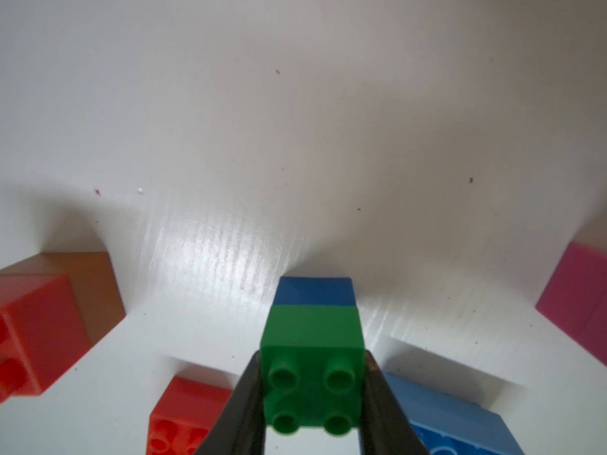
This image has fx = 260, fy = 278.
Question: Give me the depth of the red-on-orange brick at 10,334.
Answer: ~8.2 cm.

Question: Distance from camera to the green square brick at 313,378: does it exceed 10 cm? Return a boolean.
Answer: False

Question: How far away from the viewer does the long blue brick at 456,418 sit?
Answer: ~10.9 cm.

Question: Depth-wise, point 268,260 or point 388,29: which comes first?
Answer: Point 388,29.

